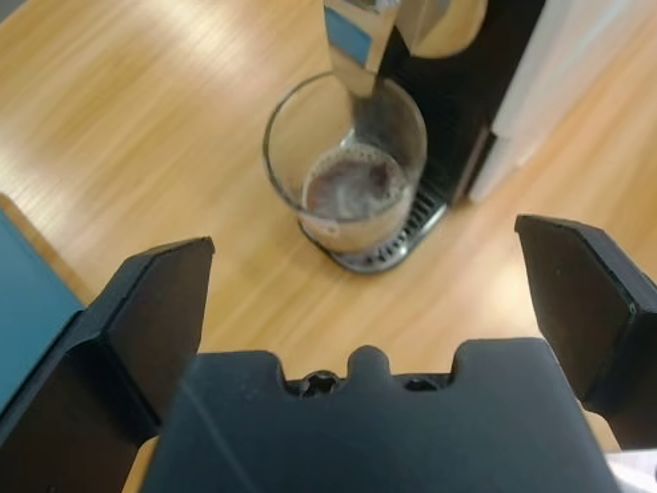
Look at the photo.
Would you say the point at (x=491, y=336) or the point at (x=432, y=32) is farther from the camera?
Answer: point at (x=491, y=336)
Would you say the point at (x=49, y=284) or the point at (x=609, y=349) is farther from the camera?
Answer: point at (x=49, y=284)
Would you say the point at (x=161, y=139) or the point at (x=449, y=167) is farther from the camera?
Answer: point at (x=161, y=139)
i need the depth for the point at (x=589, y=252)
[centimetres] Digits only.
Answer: 8.4
